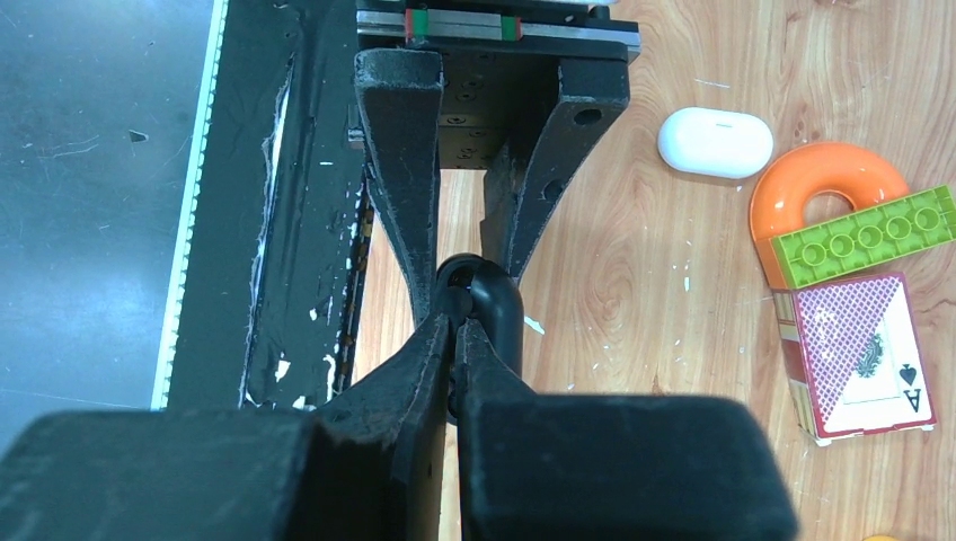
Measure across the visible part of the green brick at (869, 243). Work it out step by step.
True size ≈ 3.2 cm
Opposite edges: (859, 211), (876, 264)
Apparent size = √((876 − 859)² + (264 − 211)²) = 56 px
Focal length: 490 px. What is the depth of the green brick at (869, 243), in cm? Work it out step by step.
Depth = focal length × true size ÷ apparent size = 490 × 3.2 ÷ 56 = 28.0 cm
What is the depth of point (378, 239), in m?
0.33
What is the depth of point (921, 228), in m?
0.27
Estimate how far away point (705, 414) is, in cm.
3.5
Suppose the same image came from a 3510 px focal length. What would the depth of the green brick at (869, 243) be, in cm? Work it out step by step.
Depth = focal length × true size ÷ apparent size = 3510 × 3.2 ÷ 56 = 200.6 cm
